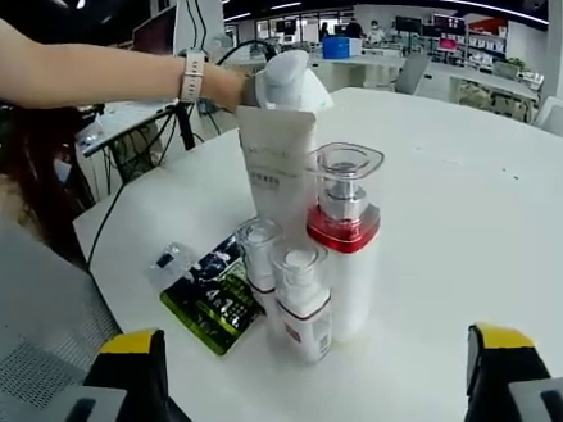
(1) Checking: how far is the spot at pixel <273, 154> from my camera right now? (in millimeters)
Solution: 159
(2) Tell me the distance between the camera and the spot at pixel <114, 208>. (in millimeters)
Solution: 465
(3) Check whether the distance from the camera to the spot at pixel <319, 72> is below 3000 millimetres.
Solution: yes
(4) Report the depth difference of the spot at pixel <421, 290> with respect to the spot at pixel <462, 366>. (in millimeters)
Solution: 76
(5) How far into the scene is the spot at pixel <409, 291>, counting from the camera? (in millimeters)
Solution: 243
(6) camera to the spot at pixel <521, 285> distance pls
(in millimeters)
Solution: 208
